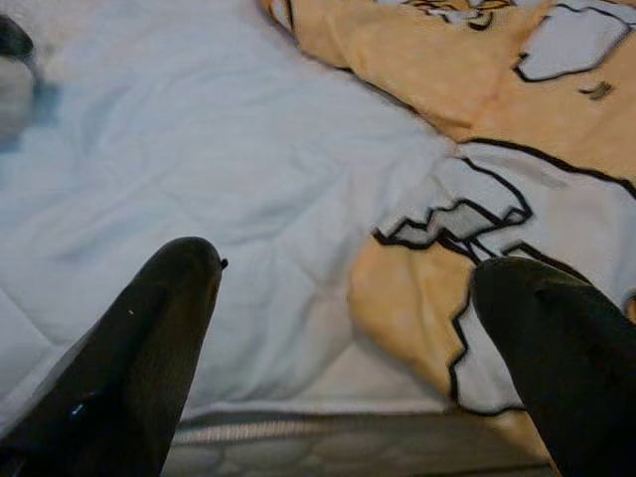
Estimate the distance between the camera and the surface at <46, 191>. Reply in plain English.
I'd estimate 29.7 centimetres.
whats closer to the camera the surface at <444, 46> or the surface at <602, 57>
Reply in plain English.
Closer: the surface at <602, 57>
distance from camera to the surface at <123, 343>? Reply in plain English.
The surface at <123, 343> sits about 6.1 centimetres away.
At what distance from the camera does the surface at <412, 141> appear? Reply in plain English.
Approximately 34.4 centimetres.
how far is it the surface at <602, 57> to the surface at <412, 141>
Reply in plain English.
About 16.8 centimetres.
